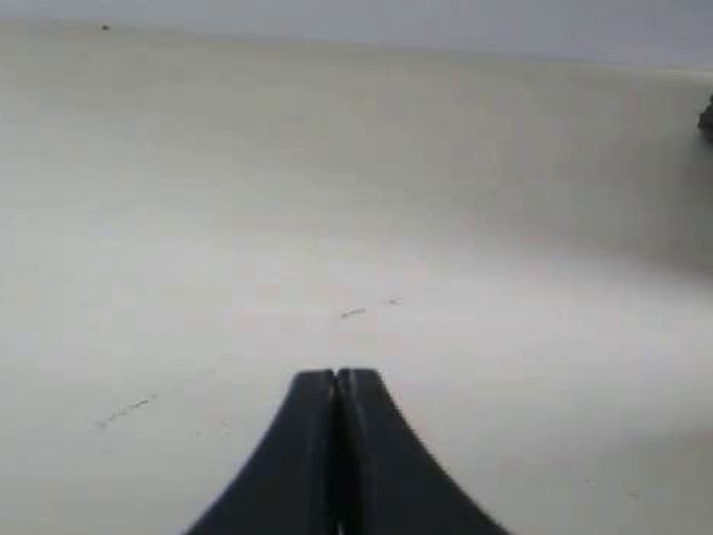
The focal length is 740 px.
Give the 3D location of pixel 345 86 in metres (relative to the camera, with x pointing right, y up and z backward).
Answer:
(-0.009, 0.145, -0.589)

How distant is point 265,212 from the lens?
44.8 centimetres

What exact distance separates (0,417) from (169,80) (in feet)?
1.089

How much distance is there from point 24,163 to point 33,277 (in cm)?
11.7

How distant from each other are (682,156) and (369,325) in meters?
0.297

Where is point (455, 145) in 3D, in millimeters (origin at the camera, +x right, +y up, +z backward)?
(70, 87, -529)

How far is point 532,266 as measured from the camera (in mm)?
427

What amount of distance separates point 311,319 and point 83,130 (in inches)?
9.49

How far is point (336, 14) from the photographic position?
2.088 ft

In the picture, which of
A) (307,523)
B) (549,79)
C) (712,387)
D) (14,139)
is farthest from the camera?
(549,79)

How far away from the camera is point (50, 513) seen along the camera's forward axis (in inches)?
11.24

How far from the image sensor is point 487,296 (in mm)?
403

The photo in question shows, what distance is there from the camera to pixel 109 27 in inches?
25.43

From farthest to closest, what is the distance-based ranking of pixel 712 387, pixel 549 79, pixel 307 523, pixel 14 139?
pixel 549 79 → pixel 14 139 → pixel 712 387 → pixel 307 523

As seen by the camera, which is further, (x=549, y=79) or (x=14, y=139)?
(x=549, y=79)

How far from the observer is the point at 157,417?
0.323 meters

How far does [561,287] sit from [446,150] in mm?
151

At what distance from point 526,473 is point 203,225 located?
0.225 m

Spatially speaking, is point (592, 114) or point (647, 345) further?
point (592, 114)

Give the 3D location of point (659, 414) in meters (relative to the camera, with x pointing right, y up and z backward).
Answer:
(0.137, -0.066, -0.350)

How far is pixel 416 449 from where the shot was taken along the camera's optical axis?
0.092 meters

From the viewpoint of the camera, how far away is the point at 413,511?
0.078 m
